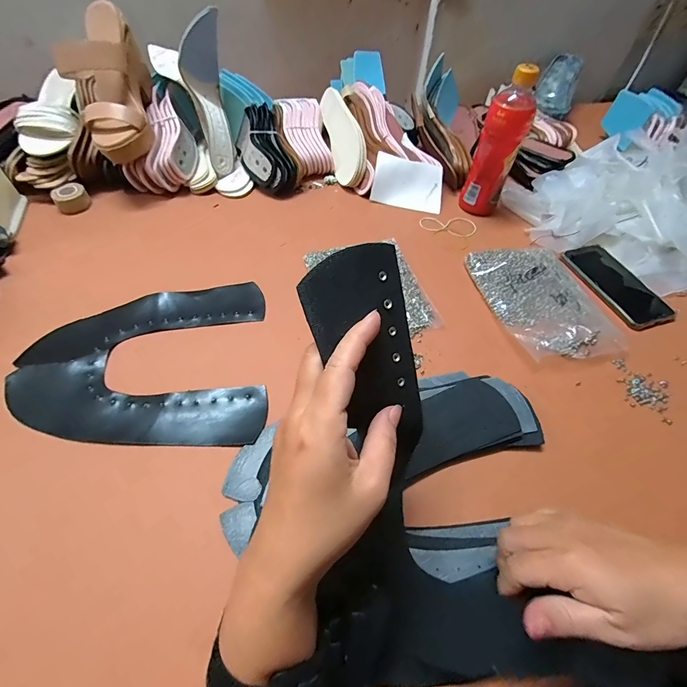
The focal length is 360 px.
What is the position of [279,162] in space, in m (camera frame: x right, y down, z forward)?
(-0.108, -0.303, 0.607)

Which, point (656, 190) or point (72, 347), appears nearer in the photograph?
point (72, 347)

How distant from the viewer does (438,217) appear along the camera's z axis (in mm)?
627

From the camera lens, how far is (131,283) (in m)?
0.513

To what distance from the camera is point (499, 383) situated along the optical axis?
413 millimetres

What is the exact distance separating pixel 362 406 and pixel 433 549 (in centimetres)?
17.1

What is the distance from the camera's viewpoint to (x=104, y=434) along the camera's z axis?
1.175ft

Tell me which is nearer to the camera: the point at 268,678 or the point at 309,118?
the point at 268,678

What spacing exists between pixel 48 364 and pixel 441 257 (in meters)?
0.537

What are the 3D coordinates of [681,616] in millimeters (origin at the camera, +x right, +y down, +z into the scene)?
(192, 155, 205)

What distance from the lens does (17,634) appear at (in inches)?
15.50

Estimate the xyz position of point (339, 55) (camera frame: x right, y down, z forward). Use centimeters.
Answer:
(-0.9, -63.8, 80.2)

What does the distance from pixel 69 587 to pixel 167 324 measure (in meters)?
0.345

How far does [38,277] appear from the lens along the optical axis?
0.504m

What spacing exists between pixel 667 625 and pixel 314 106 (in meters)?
0.826

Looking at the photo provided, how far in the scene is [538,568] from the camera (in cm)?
24.2

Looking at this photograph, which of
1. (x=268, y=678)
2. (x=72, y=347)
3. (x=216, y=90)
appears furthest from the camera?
(x=216, y=90)

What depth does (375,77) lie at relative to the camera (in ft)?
2.489

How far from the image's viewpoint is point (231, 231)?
0.579 metres

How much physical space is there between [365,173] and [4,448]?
0.651m

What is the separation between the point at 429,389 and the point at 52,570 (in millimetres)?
506

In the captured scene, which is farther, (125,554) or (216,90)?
(216,90)

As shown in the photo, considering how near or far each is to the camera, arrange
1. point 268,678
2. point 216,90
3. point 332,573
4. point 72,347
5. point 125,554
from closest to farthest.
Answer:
point 268,678, point 332,573, point 72,347, point 125,554, point 216,90
